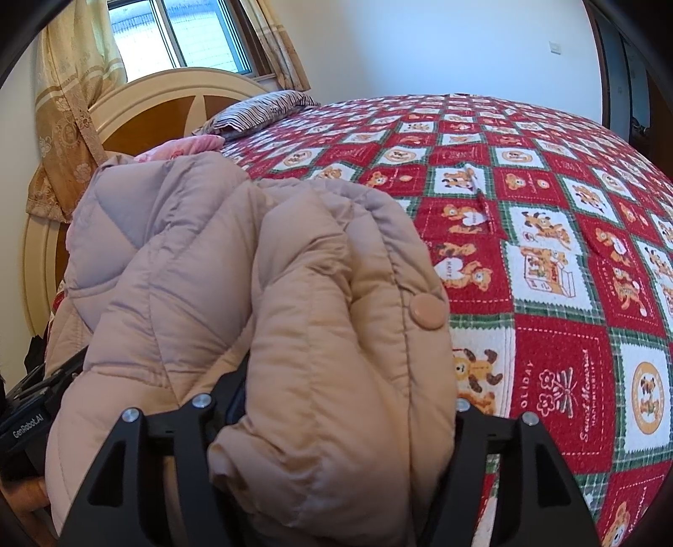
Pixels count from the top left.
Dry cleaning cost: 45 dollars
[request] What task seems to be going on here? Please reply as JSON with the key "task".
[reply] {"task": "handling a puffy beige jacket beside a bed"}
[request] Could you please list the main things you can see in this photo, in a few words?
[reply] Puffy jacket, bed, patterned bedspread, pillow, headboard, curtains, window, gripper
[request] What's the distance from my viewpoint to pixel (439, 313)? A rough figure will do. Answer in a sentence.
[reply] Measured from the camera, pixel (439, 313) is 8cm away.
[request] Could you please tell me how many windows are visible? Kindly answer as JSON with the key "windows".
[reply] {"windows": 1}
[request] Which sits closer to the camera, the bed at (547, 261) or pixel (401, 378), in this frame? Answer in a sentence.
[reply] The bed at (547, 261) and pixel (401, 378) differ in depth, and the closer of them is pixel (401, 378).
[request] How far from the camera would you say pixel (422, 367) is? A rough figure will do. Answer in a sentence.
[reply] Judging by eye, pixel (422, 367) is 7cm from the camera.
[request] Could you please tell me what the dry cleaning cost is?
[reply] 45 dollars
